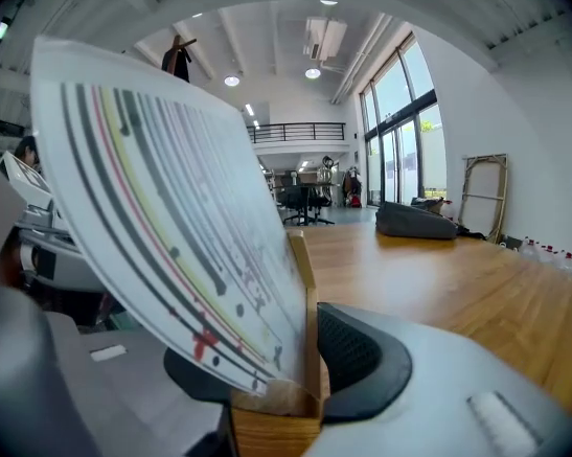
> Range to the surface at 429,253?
approx. 34.7 centimeters
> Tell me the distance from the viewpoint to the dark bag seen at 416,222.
approx. 47.0 centimeters
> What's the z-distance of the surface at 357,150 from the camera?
approx. 488.4 centimeters
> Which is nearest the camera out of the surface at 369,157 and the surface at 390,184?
the surface at 390,184
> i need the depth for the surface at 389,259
approx. 35.2 centimeters
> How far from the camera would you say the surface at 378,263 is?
approx. 34.4 centimeters
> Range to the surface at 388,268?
approx. 31.2 centimeters
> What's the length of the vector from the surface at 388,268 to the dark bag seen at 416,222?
approx. 30.7 centimeters
